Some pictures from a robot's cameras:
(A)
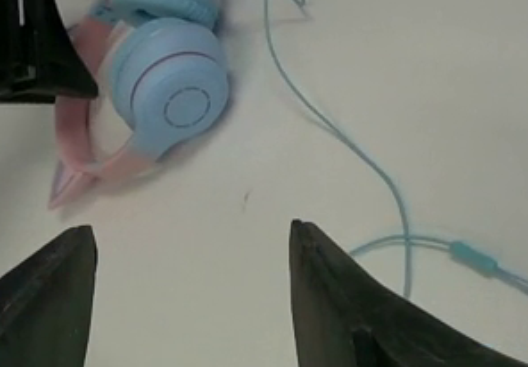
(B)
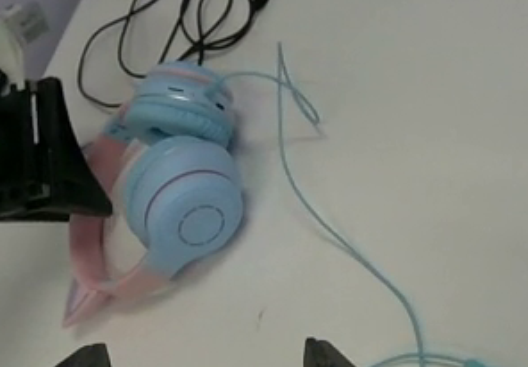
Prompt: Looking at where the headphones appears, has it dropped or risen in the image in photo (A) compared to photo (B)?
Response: risen

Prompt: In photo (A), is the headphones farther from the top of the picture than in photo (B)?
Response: no

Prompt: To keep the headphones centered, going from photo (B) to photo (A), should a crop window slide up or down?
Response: up

